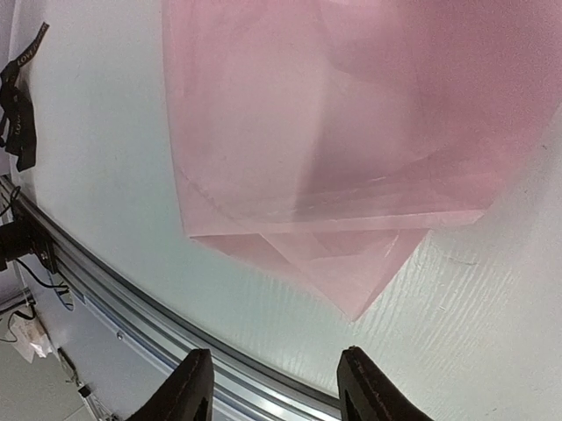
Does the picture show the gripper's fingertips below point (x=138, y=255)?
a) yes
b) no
a) yes
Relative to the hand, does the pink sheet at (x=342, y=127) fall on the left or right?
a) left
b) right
b) right
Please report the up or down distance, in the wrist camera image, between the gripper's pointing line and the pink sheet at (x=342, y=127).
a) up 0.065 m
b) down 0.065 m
a) up 0.065 m
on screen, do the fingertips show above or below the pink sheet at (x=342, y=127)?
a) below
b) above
a) below
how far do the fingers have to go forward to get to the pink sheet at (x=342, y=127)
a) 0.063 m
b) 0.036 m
a) 0.063 m
